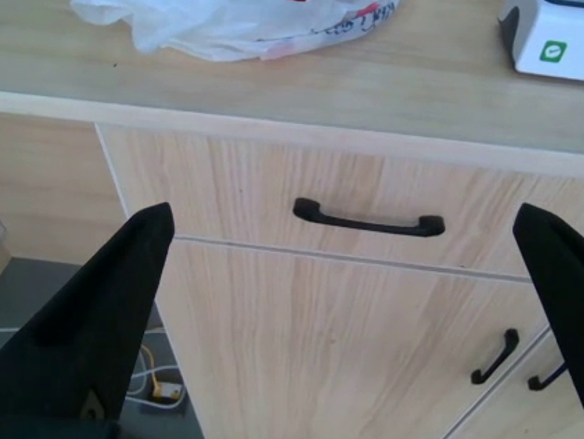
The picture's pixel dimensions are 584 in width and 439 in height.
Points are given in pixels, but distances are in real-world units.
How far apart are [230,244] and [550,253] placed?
1.118ft

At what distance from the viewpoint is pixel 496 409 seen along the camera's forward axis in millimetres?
619

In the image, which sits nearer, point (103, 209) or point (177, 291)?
point (177, 291)

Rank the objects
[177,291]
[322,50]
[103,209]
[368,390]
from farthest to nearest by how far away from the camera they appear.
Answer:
[103,209], [368,390], [177,291], [322,50]

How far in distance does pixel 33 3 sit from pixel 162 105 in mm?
227

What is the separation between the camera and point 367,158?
33.0 cm

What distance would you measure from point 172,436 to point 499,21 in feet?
3.498

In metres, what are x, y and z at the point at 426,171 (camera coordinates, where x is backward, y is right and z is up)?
(-0.331, 0.099, 0.035)

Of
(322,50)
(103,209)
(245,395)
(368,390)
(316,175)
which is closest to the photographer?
(316,175)

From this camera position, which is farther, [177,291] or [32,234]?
[32,234]

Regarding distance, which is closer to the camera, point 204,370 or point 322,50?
point 322,50

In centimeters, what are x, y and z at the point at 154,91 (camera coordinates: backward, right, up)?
(-34.8, -10.0, 9.4)

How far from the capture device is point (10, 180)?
115.4cm

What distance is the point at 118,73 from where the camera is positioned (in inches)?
14.40

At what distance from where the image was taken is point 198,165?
1.175ft

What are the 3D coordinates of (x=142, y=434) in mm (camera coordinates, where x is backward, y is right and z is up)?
(-1087, -350, -507)

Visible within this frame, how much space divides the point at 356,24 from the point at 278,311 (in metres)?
0.297

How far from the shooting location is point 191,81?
0.360m

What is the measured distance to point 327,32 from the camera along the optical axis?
1.239ft

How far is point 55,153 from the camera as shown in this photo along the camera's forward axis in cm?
106.3

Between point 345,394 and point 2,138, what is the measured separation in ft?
3.052

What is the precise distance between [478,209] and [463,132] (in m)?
0.066

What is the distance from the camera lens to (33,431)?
0.065 meters
